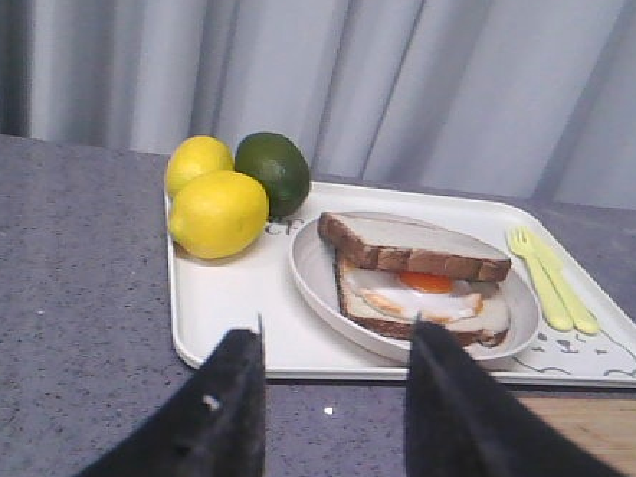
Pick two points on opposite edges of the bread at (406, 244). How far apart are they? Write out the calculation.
Physical span: about 14.9 cm
Opposite edges: (319, 235), (508, 256)
Apparent span = sqrt((508 - 319)^2 + (256 - 235)^2) = 190 px
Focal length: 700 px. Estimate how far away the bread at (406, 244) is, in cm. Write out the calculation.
Distance from the camera = focal length * physical span / apparent span = 700 * 14.9 / 190 = 54.9 cm
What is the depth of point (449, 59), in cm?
74.1
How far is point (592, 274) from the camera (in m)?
0.69
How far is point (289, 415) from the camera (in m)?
0.43
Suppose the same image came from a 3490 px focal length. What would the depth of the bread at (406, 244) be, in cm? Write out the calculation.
Distance from the camera = focal length * physical span / apparent span = 3490 * 14.9 / 190 = 273.7 cm
